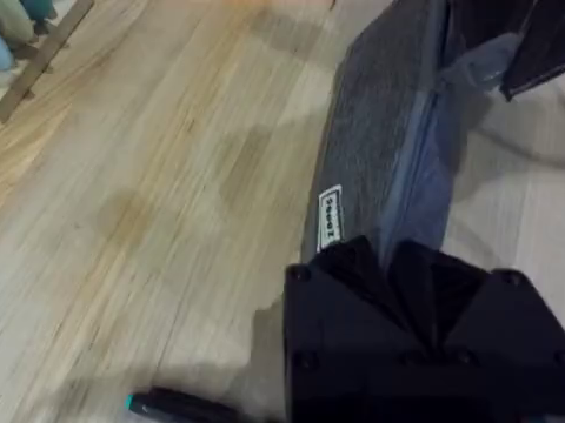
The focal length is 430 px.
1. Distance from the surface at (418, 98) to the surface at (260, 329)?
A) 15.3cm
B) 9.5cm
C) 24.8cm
A) 15.3cm
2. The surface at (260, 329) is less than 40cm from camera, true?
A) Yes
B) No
A) Yes
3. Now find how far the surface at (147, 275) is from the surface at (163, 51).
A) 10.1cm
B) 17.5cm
B) 17.5cm
